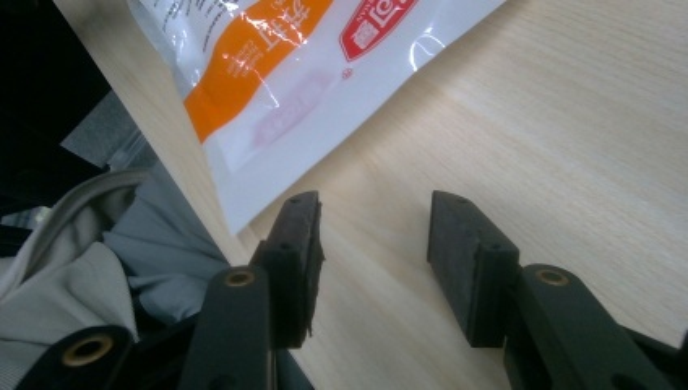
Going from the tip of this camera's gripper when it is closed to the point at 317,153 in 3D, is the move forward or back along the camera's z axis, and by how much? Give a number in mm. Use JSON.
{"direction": "forward", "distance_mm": 39}

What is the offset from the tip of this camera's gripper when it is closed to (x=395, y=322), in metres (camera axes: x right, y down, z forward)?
(0.009, 0.037, 0.008)

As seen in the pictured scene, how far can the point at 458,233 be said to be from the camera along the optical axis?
3.12 inches

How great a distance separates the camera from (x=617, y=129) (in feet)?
0.36

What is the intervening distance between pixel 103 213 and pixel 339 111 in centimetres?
29.3

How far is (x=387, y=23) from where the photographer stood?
145 millimetres

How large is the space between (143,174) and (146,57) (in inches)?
6.65

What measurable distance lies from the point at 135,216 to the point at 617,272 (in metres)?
0.28

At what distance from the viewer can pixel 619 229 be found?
0.10 m

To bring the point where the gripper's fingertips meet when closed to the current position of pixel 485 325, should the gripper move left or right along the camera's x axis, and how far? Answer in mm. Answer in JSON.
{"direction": "right", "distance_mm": 21}

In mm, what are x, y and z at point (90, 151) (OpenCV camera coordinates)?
(-940, -159, 1298)

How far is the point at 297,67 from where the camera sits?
16.4 centimetres

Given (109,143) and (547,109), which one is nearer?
(547,109)

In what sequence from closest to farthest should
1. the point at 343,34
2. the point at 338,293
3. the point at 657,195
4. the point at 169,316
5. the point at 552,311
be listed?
the point at 552,311
the point at 657,195
the point at 338,293
the point at 343,34
the point at 169,316

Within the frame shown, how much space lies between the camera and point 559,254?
10.6 centimetres

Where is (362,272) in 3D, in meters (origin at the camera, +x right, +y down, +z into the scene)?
(0.007, 0.029, 0.130)

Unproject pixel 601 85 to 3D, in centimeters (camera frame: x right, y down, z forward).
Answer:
(8.5, -3.6, 11.5)

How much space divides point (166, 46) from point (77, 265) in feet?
0.56

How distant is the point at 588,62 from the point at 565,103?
0.02 metres

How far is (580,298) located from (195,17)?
20.3 centimetres

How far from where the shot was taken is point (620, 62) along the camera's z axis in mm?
114

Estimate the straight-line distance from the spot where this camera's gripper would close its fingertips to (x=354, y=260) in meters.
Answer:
0.03

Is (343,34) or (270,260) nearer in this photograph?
(270,260)

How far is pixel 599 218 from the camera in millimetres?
105

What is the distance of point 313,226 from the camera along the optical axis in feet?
0.30

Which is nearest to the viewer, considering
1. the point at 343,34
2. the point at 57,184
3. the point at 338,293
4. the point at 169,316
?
the point at 338,293

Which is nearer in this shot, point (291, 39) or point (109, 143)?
point (291, 39)
